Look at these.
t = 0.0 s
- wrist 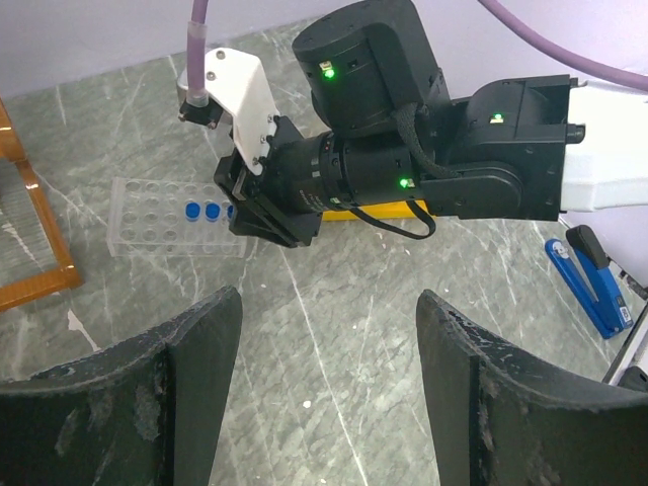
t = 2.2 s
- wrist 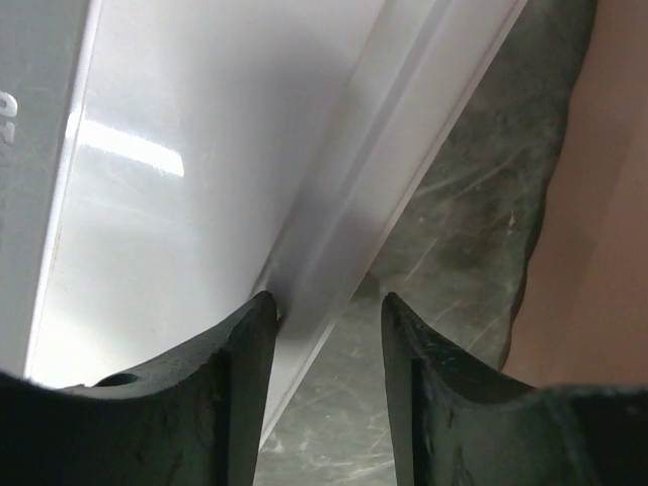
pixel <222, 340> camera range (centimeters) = 9.6
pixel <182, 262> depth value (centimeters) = 14.9
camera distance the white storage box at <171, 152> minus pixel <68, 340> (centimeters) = -3.5
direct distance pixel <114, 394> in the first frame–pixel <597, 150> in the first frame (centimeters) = 23.5
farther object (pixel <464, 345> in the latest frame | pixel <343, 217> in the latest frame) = pixel <464, 345> in the latest frame
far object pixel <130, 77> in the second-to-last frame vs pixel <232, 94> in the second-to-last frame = pixel <130, 77> in the second-to-last frame
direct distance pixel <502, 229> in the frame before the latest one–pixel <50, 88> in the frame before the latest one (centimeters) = 61.3
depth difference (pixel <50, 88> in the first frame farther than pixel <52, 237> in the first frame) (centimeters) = 13.8
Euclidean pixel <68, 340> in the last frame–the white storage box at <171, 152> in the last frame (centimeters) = 8.7
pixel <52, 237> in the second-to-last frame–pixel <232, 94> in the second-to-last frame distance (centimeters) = 24.2
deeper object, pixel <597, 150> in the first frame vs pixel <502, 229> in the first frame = pixel <502, 229> in the first frame
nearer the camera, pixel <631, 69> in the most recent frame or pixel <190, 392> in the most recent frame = pixel <190, 392> in the most recent frame
